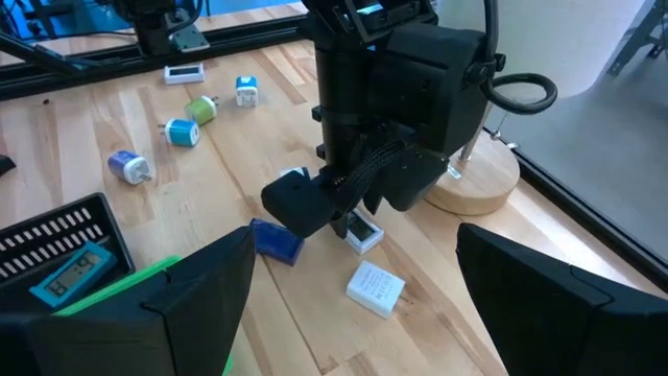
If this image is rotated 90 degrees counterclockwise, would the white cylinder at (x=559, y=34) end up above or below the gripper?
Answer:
above
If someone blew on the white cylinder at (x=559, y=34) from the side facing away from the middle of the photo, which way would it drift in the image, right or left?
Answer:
left
